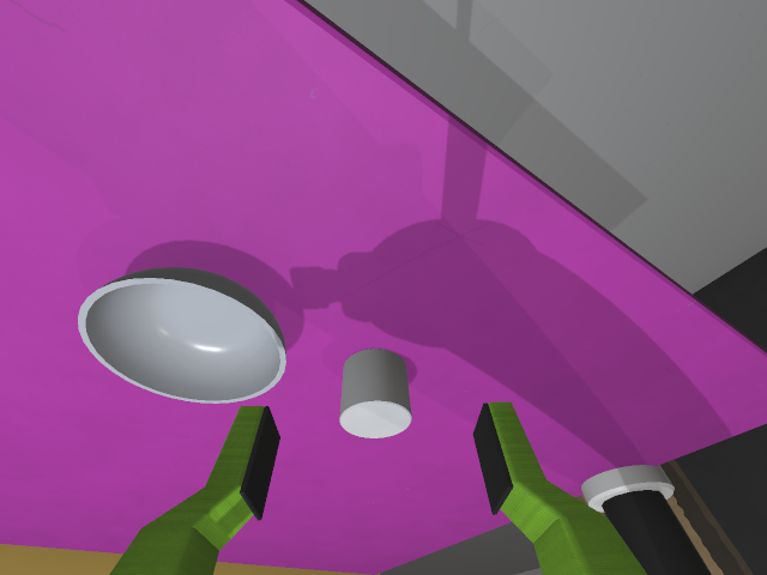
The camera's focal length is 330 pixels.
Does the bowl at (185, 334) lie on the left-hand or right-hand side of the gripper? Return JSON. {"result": "left"}
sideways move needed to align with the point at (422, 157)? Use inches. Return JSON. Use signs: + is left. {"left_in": -0.8}
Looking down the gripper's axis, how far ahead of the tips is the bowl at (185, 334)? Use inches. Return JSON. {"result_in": 3.1}
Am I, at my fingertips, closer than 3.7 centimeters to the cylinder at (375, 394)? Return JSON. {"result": false}
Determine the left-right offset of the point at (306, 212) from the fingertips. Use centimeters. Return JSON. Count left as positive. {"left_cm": 3.2}
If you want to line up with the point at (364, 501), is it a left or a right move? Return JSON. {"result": "left"}
